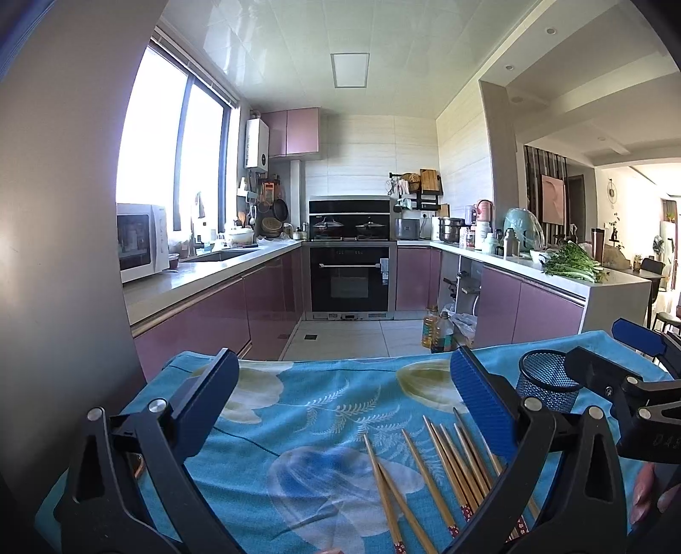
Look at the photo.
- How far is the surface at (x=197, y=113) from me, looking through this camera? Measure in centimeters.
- 160 cm
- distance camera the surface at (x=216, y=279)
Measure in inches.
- 34 in
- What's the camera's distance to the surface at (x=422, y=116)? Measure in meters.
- 2.71 m
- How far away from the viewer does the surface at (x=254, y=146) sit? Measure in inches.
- 90 in
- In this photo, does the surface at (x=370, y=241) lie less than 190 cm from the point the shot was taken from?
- No
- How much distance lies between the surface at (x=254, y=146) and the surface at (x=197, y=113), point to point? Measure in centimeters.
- 76 cm
